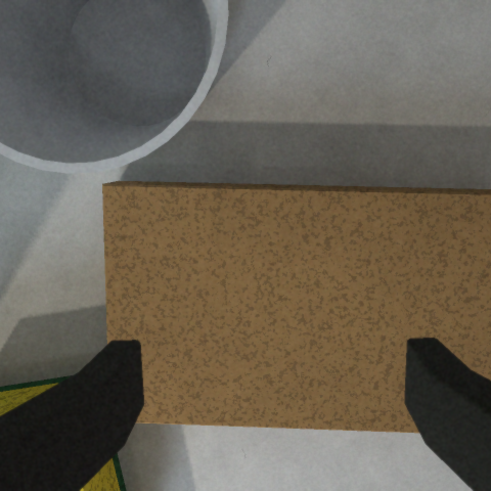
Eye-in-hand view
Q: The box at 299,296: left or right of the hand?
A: Right
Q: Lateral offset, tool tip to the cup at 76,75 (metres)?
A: Left by 0.083 metres
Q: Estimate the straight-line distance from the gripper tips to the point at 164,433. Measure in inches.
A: Roughly 5.6 inches
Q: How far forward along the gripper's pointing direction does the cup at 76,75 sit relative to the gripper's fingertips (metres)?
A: Roughly 0.105 metres
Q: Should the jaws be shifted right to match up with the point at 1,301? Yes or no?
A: No
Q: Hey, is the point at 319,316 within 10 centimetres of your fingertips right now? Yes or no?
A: Yes
